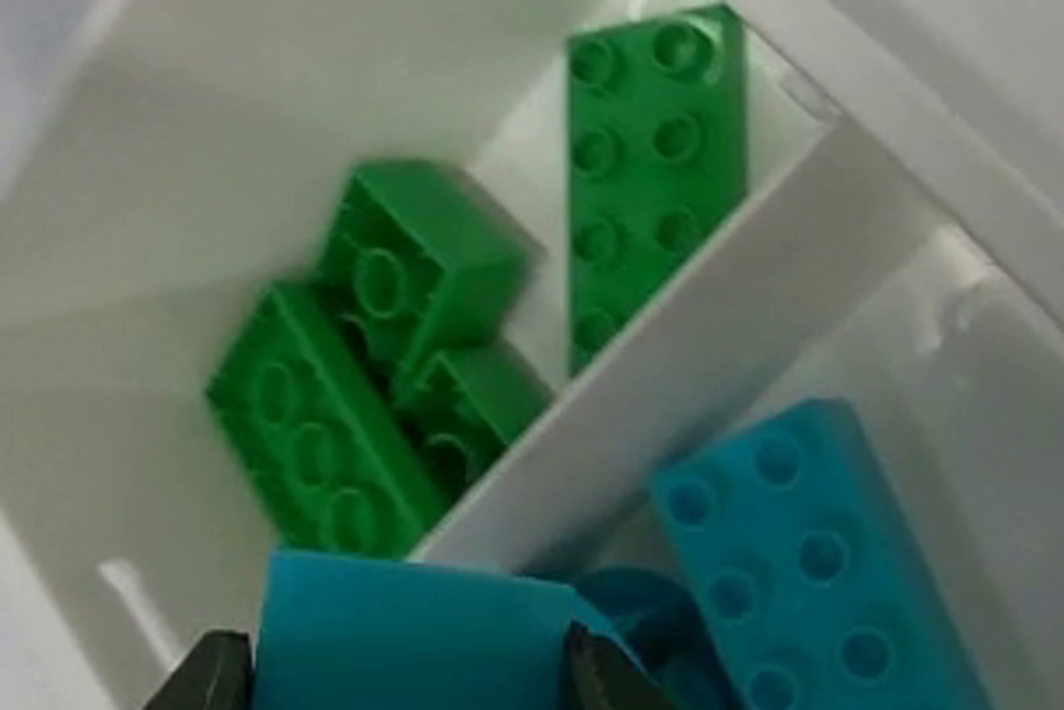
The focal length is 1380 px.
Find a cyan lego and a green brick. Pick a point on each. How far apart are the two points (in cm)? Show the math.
Cyan lego: at (848, 666), depth ≈ 21.2 cm
Green brick: at (334, 473), depth ≈ 25.6 cm
Difference across the image ≈ 8.7 cm
Depth difference = 25.6 − 21.2 = 4.4 cm
Total distance = √(difference across the image² + depth difference²) = √(8.7² + 4.4²) = 9.7 cm
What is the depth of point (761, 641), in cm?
22.0
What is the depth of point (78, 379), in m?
0.254
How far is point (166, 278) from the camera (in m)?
0.256
